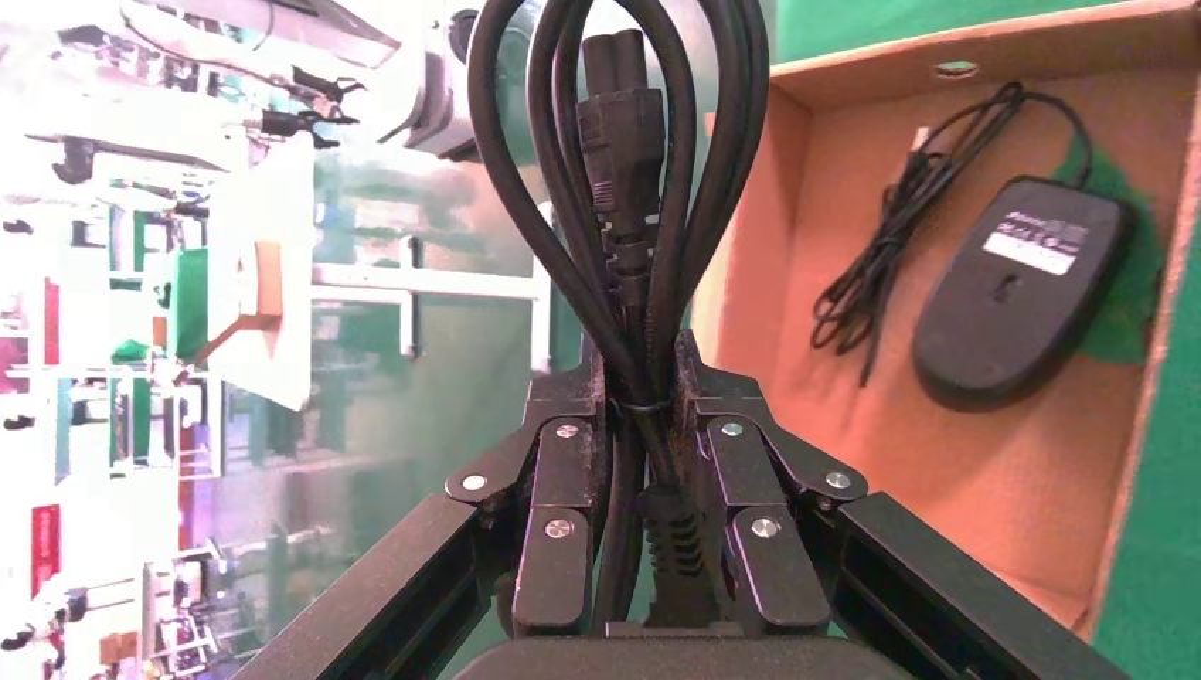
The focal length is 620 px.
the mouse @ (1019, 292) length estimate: 10.6 cm.
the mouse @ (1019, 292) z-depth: 26.2 cm.
